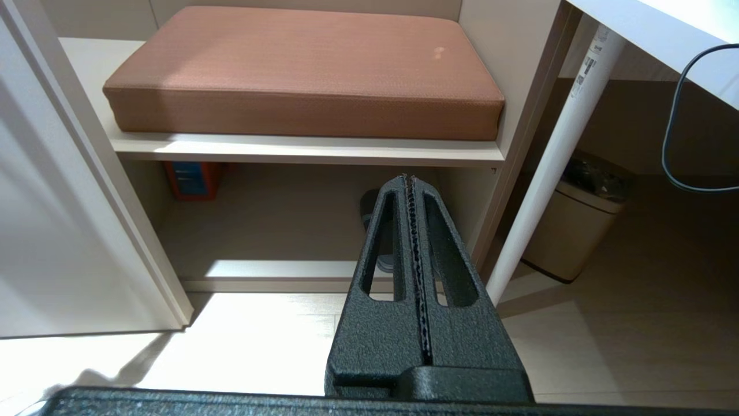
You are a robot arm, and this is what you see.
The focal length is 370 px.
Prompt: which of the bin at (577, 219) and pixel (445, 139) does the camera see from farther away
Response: The bin at (577, 219), I'd say.

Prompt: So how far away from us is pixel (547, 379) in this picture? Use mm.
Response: It's 800 millimetres away.

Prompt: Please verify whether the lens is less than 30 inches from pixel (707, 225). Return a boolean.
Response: False

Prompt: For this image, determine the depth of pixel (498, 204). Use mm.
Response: Maybe 733 millimetres.

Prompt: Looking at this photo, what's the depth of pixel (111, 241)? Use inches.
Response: The depth is 25 inches.

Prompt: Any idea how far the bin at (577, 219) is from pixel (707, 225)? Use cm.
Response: That's roughly 65 centimetres.

